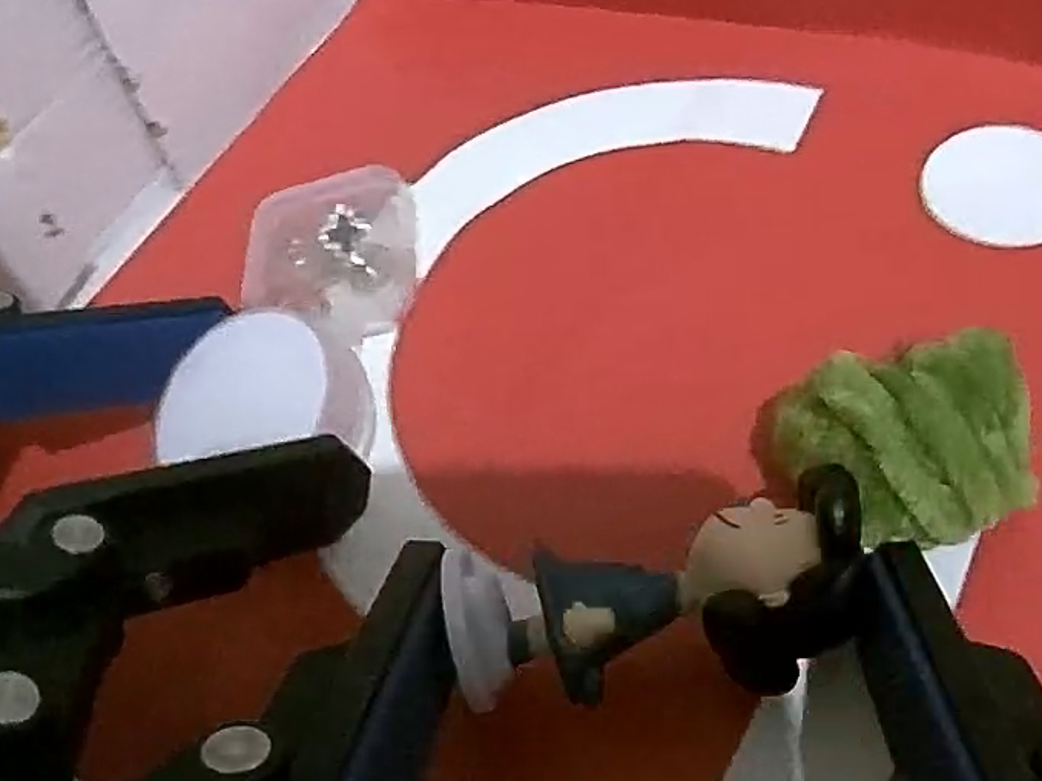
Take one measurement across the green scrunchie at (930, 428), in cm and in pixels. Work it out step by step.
Real span ≈ 3.4 cm
Opposite edges: (783, 468), (1029, 423)
Span in pixels = sqrt((1029 - 783)^2 + (468 - 423)^2) = 250 px
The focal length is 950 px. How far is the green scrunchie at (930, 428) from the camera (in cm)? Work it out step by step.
Distance = focal length * real span / span in pixels = 950 * 3.4 / 250 = 12.9 cm
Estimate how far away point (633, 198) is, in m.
0.187
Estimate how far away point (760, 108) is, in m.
0.197
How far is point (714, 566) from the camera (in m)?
0.110
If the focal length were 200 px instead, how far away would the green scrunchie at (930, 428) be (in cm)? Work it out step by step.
Distance = focal length * real span / span in pixels = 200 * 3.4 / 250 = 2.7 cm
